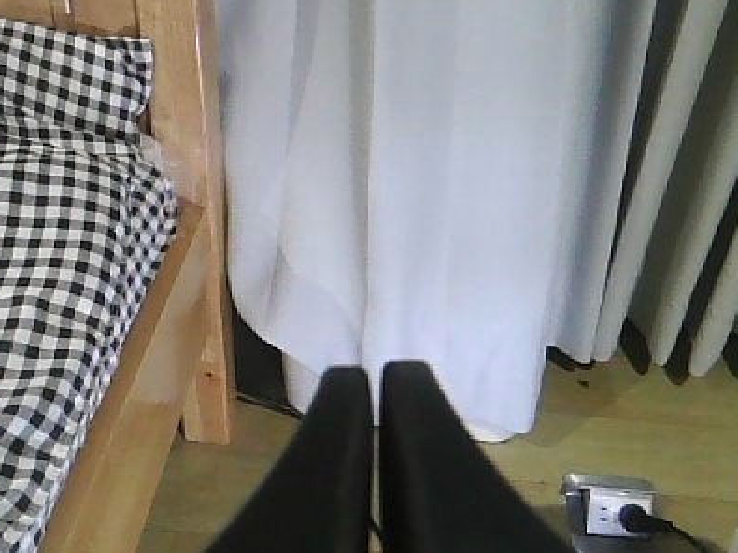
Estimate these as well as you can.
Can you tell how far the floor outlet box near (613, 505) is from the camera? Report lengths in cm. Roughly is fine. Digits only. 123
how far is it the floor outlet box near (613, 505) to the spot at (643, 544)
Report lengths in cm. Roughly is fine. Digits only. 6
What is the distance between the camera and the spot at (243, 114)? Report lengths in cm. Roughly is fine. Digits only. 106
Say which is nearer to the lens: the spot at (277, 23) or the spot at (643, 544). spot at (277, 23)
